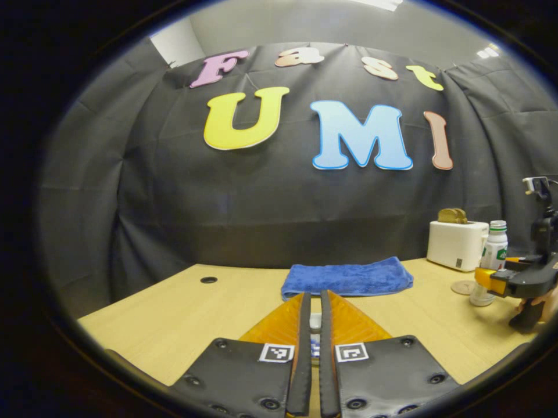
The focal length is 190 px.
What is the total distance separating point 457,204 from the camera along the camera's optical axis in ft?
1.68

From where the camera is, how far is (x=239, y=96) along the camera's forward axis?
65.3 cm

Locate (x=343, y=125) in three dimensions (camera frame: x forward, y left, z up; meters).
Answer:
(0.585, -0.224, 0.349)

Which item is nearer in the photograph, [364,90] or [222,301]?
[222,301]

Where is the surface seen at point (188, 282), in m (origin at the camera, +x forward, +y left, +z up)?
(0.524, 0.314, -0.270)

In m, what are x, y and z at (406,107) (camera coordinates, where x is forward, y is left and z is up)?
(0.547, -0.521, 0.515)

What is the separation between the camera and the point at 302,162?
60.7 cm

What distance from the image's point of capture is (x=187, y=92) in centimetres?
71.0

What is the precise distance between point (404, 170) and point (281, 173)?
450mm

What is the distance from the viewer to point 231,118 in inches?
25.56

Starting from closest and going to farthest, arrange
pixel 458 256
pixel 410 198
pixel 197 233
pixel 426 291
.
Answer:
1. pixel 426 291
2. pixel 458 256
3. pixel 410 198
4. pixel 197 233

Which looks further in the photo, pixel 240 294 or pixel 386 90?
pixel 386 90

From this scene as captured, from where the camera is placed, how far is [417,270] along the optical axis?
1.480ft

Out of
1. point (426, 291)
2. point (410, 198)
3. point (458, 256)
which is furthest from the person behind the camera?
point (410, 198)

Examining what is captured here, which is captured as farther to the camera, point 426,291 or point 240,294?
point 240,294

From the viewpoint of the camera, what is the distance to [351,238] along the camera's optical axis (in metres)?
0.59

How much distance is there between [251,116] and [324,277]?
68.7cm

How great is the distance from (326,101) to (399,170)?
1.363ft

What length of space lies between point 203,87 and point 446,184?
1240 mm

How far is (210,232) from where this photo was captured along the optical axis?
66.6 centimetres

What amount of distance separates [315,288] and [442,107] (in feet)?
3.52

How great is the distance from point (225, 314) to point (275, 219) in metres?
0.38

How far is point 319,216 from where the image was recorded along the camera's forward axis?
598mm
